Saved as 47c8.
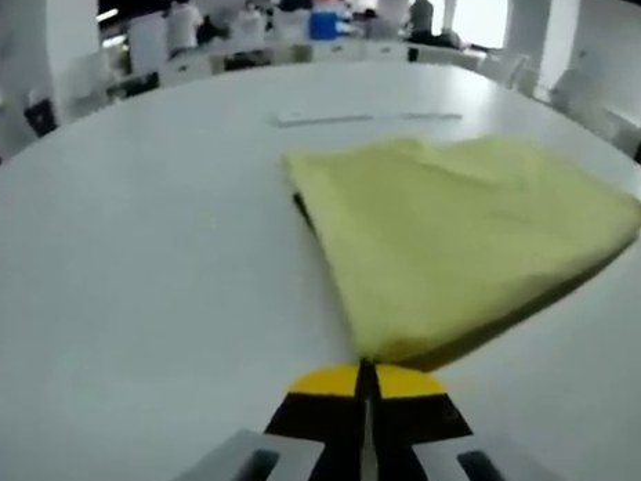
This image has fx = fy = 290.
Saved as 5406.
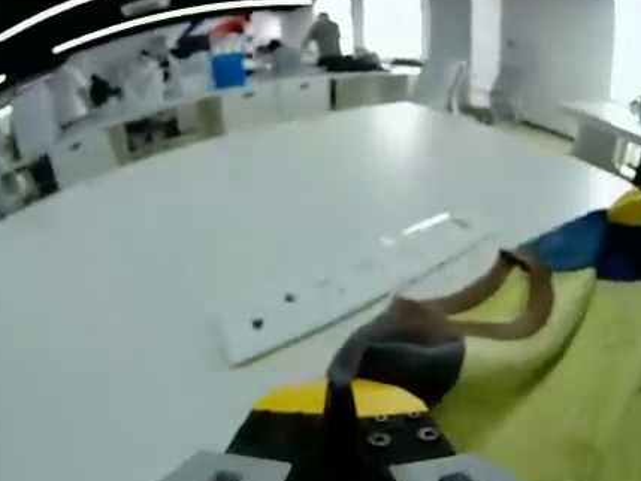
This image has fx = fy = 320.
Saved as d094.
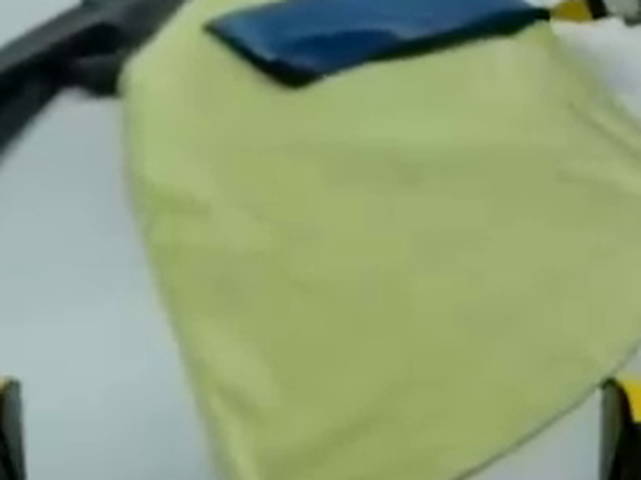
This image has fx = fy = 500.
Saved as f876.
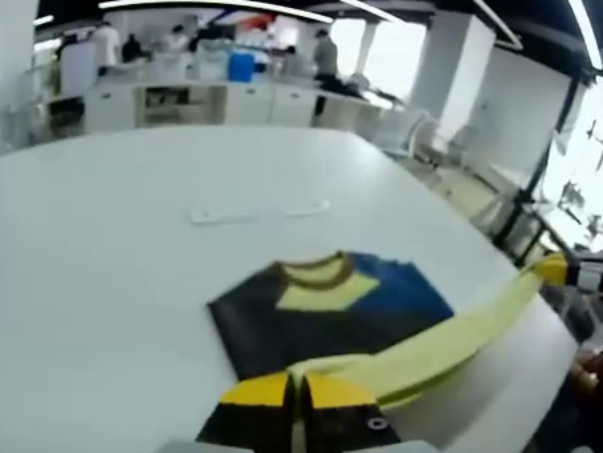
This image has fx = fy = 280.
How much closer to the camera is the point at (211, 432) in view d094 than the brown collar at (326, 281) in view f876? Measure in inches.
9.7 in
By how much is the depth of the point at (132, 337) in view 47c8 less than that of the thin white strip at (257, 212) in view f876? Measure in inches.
15.8 in
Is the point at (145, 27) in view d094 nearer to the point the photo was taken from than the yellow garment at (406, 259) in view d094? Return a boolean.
false
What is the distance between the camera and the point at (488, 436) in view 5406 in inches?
about 4.7 in
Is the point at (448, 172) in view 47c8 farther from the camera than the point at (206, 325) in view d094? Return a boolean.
true
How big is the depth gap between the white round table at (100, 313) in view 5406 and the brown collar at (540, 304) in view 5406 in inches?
about 2.4 in
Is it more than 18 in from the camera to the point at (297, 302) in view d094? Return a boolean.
false
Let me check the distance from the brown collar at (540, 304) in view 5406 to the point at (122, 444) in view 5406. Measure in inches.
about 11.3 in
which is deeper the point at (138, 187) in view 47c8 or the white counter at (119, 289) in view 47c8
the point at (138, 187) in view 47c8
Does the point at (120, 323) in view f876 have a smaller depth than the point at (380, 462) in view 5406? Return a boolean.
false
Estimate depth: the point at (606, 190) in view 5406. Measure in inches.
about 15.0 in
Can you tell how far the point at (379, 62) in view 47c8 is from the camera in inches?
about 32.3 in
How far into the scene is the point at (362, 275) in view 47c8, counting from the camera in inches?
about 6.0 in
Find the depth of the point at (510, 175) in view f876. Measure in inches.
about 72.2 in
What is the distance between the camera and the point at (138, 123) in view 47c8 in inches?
about 18.1 in
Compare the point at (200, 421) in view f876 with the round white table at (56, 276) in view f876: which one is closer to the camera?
the point at (200, 421) in view f876
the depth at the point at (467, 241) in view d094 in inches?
about 9.3 in
